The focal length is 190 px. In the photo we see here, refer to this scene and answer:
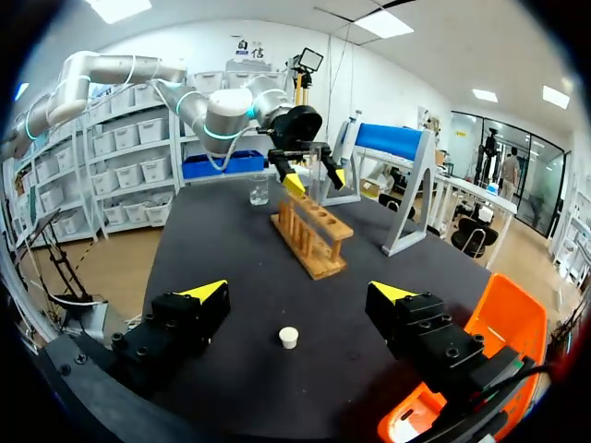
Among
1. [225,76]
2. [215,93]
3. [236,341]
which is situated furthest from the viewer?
[225,76]

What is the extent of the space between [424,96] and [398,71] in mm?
1091

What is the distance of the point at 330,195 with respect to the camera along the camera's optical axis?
715 mm

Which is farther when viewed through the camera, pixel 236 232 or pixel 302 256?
pixel 236 232

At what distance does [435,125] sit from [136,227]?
6.166m

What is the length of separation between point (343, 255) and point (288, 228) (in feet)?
0.435

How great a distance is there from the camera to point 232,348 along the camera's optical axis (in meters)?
0.195

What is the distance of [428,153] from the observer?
31.6cm

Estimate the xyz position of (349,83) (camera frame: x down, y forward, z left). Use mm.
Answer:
(-2098, 2498, -791)

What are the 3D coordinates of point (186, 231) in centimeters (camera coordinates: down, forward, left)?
(3.9, 44.1, 29.2)

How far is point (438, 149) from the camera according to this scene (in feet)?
13.610

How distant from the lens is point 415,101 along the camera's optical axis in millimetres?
3182

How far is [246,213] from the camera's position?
0.546 meters

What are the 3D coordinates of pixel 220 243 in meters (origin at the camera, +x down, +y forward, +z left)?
(0.061, 0.406, 0.176)

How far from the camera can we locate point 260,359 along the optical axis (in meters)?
0.186

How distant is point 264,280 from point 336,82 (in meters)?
3.055

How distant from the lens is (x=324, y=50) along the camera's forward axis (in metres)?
2.099

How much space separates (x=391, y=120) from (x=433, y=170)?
3.599 metres

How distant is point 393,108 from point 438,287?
386.8cm

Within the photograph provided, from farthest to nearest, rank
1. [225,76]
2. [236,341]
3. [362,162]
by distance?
1. [362,162]
2. [225,76]
3. [236,341]

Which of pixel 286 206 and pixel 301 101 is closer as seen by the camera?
pixel 286 206

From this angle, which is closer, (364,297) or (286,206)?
(364,297)

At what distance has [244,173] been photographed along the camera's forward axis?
190.1 centimetres
